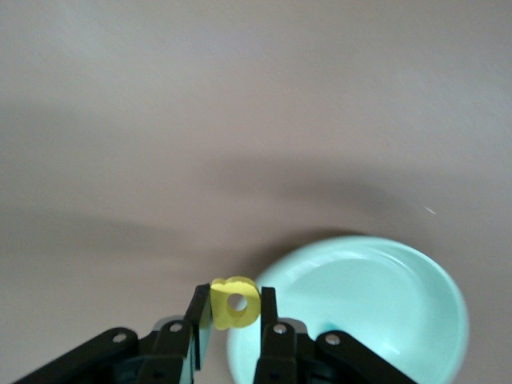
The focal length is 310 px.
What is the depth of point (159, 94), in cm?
22.6
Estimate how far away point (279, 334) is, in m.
0.114
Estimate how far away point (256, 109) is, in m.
0.231
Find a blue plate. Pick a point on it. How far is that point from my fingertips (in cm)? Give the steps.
Where the fingertips would meet: pixel (237, 305), depth ≈ 16.4 cm
Blue plate: pixel (372, 288), depth ≈ 26.5 cm
Ahead = object depth − fingertip depth = 26.5 − 16.4 = 10.1 cm
Right of the fingertips ≈ 10.9 cm
Down from the fingertips ≈ 2.2 cm
Distance = √(ahead² + right² + down²) = √(10.1² + 10.9² + 2.2²) = 15.0 cm
